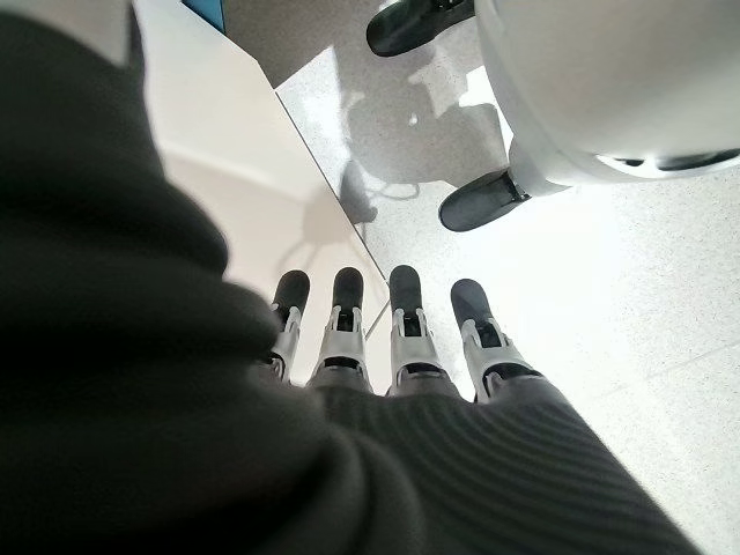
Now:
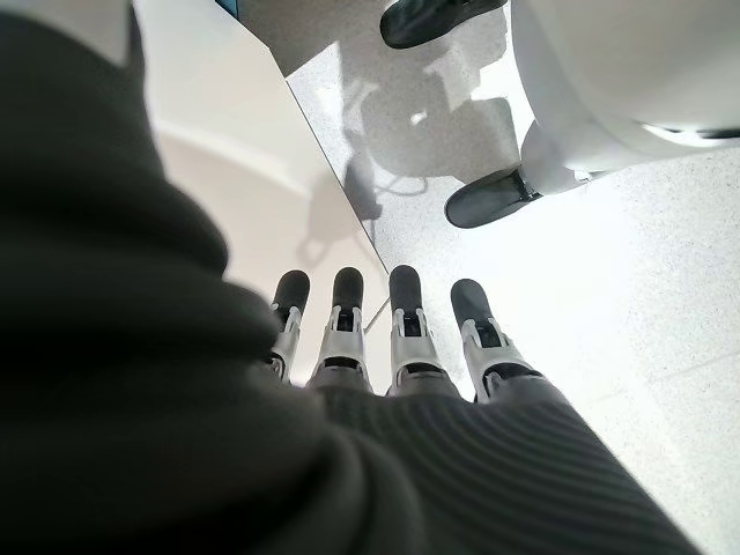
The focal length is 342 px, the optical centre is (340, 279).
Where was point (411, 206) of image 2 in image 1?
[404, 211]
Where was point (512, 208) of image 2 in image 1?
[505, 209]
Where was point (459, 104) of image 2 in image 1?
[448, 109]
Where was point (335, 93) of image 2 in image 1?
[325, 102]
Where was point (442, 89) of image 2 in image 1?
[429, 95]
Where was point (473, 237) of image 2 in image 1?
[468, 240]
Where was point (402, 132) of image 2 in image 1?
[393, 138]
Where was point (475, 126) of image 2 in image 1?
[464, 130]
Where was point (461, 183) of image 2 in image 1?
[453, 187]
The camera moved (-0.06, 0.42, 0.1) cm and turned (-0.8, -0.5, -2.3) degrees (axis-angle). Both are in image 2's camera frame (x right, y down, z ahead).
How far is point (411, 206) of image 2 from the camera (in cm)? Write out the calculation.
Match in image 1: (404, 211)
Lens distortion: small
Without the rotation = (404, 211) rotated by (0.8, 0.5, 2.3) degrees = (410, 209)
Shift in y = 209 - 206 = 3 px, too small to triangulate
Depth ≈ 56.2 cm
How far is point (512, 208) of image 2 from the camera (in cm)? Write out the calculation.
Match in image 1: (505, 209)
Lens distortion: small
Without the rotation = (505, 209) rotated by (0.8, 0.5, 2.3) degrees = (512, 210)
Shift in y = 210 - 208 = 2 px, too small to triangulate
Depth ≈ 49.5 cm
